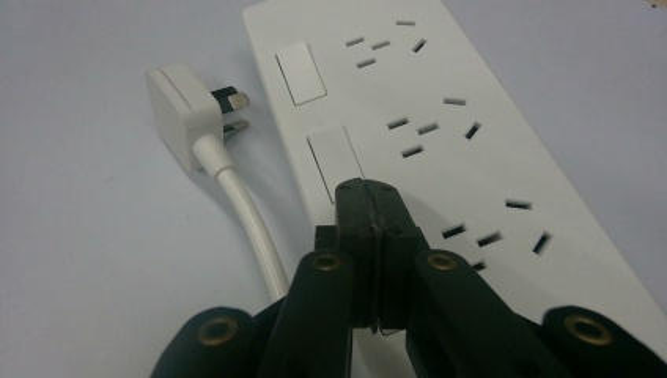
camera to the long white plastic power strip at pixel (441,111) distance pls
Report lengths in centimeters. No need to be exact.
13 centimeters.
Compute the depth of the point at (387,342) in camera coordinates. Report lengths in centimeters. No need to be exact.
8 centimeters.
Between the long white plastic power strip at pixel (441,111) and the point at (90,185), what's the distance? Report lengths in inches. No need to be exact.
6 inches.
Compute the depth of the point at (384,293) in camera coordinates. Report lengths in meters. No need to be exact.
0.08 meters.
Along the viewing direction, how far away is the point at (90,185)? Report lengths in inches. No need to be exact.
6 inches.
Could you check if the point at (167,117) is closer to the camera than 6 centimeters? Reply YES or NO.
NO.
